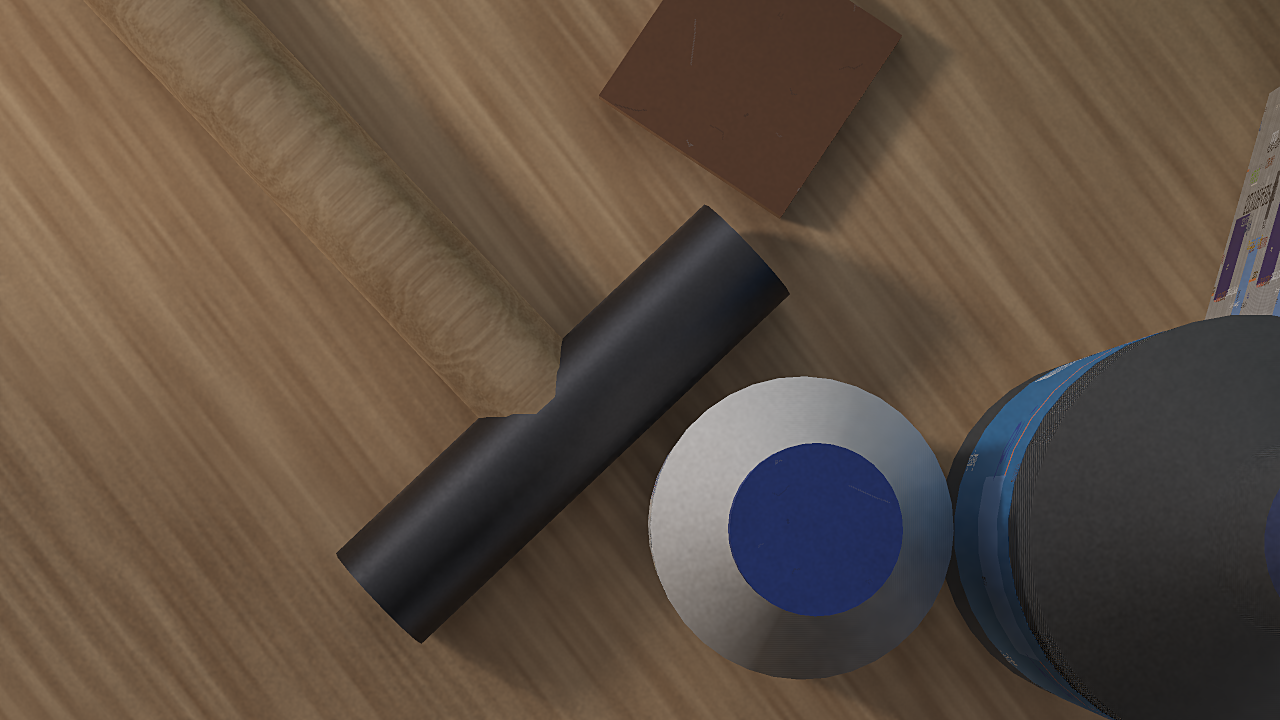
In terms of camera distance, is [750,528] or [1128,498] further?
[750,528]

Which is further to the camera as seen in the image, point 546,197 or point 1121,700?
point 546,197

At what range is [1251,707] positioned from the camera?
1.971 feet

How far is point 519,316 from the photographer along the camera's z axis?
79.1cm

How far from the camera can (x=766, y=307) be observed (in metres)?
0.79

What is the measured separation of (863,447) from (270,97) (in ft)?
0.61

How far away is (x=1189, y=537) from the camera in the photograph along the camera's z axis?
1.898 ft

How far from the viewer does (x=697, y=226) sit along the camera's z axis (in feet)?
2.60

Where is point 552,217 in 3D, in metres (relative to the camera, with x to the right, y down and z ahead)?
(-0.019, -0.031, 0.813)

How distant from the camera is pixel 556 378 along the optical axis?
78.8 cm

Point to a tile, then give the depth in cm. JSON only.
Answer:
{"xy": [751, 85], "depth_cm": 80.8}

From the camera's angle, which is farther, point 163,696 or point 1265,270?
point 163,696

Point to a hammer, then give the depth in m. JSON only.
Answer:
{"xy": [454, 310], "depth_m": 0.787}

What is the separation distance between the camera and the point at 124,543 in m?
0.81

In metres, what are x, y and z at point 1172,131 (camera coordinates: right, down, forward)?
(0.118, -0.051, 0.815)

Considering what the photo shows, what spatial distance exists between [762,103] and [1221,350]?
0.703 ft

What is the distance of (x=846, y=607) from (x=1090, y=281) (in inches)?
7.75

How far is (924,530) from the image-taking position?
675 millimetres

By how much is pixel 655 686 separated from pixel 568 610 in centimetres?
2.5
